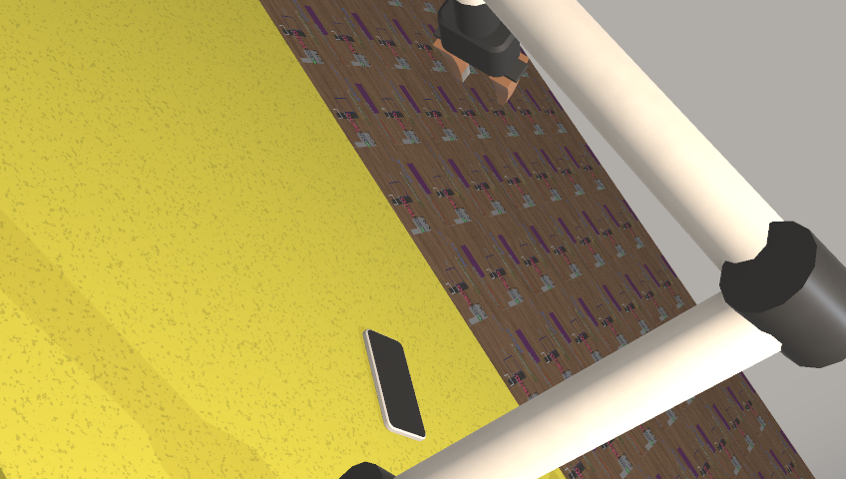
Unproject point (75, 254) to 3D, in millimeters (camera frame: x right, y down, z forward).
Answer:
(-325, 14, 1035)

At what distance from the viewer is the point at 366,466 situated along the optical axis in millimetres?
988

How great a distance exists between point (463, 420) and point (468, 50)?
0.494 metres

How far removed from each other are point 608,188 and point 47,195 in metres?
4.674

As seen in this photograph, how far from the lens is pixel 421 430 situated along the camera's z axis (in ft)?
4.281

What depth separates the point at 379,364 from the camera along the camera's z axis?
1318mm

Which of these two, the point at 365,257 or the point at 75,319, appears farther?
the point at 365,257

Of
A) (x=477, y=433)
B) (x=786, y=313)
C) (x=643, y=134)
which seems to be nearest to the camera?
(x=786, y=313)

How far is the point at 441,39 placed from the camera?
46.89 inches

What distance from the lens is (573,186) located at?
16.808ft

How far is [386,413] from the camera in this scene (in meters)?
1.270

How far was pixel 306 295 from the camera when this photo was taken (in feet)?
4.259

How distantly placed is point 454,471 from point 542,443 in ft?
0.283

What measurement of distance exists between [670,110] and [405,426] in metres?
0.567

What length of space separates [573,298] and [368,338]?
303.9cm

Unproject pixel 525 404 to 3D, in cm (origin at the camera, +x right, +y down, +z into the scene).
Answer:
(8.4, 13.5, 90.8)

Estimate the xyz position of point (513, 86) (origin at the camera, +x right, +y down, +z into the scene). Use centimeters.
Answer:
(10.0, -17.0, 123.0)

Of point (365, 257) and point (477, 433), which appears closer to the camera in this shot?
point (477, 433)

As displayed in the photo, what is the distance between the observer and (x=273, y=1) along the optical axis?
12.316ft

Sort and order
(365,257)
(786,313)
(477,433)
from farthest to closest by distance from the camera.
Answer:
(365,257) > (477,433) > (786,313)

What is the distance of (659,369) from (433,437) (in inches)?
21.56

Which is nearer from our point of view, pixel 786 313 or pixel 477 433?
pixel 786 313

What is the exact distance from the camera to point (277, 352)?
3.905 ft
